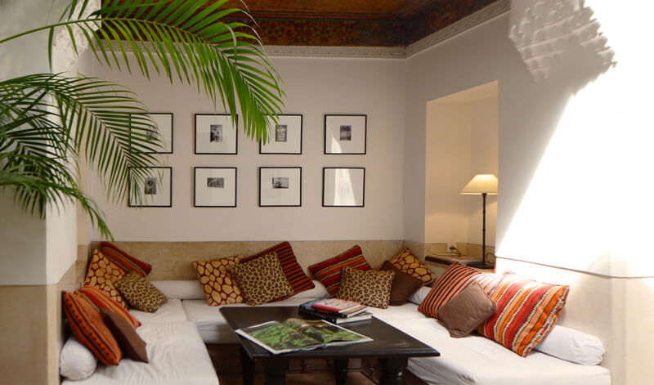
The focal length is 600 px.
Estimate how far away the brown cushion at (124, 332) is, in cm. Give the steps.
Edges: (109, 309), (139, 362)
Actual size ≈ 34.5 cm
Size in the image = √((139 − 109)² + (362 − 309)²) = 61 px
Distance from the camera = focal length × actual size ÷ size in the image = 600 × 34.5 ÷ 61 = 339.3 cm
